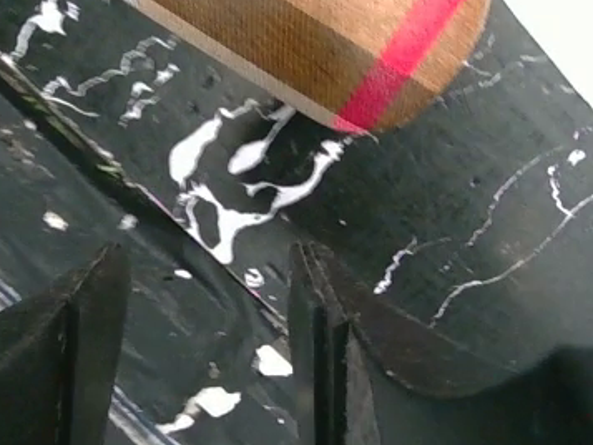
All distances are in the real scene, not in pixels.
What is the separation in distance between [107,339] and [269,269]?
0.333ft

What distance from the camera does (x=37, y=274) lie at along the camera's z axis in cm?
24.1

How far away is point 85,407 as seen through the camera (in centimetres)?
10.5

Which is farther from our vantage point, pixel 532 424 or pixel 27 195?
pixel 27 195

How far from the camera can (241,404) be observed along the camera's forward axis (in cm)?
24.5

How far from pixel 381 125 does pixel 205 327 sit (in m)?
0.107

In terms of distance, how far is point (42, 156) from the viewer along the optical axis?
225 mm

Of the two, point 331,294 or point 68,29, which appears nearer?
point 331,294

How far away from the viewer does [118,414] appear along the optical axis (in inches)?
9.89

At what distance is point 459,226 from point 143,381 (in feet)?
0.432

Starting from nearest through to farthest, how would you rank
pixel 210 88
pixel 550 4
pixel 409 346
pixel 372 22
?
1. pixel 409 346
2. pixel 372 22
3. pixel 550 4
4. pixel 210 88

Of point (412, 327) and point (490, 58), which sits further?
point (490, 58)

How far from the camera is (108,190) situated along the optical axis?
0.225 m

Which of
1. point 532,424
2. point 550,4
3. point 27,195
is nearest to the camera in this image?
point 532,424

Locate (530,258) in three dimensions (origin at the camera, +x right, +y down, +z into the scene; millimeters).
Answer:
(70, 10, 204)

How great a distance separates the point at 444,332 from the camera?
0.218 metres

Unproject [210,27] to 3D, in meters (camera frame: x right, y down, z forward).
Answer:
(-0.022, -0.049, 0.160)

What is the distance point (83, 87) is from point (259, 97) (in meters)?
0.060

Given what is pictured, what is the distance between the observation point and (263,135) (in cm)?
20.5

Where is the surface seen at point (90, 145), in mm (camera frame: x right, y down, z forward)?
(-71, -26, 218)

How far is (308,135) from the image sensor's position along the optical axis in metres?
0.202

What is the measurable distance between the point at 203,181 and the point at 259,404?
0.087 metres

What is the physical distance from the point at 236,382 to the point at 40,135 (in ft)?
0.373
